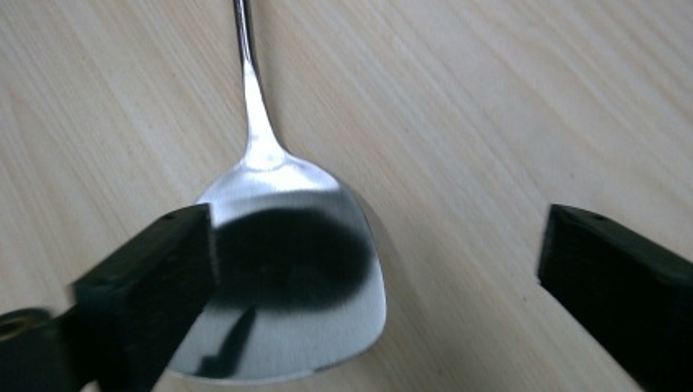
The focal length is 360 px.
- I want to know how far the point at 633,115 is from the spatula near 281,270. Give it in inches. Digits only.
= 6.0
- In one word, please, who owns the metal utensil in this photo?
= Unknown
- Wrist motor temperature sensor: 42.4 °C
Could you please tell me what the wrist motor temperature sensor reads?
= 42.4 °C
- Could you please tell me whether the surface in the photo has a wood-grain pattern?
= Yes, the surface has a wood-grain pattern.
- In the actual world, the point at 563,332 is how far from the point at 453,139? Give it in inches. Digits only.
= 3.4
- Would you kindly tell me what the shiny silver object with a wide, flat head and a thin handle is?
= A metal spatula
